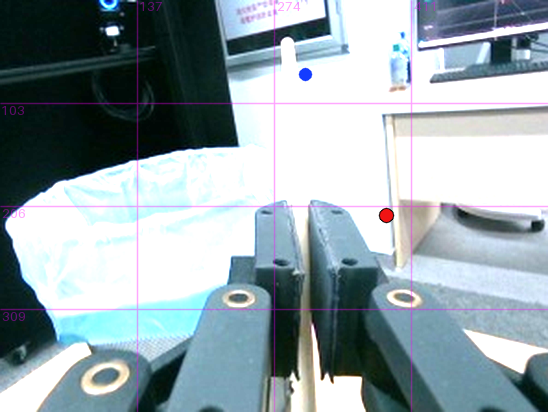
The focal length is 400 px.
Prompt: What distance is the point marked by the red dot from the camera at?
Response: Close to 1.68m.

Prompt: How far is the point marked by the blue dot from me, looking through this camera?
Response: It's 1.62m away.

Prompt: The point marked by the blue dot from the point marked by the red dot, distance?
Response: Best guess: 0.66m.

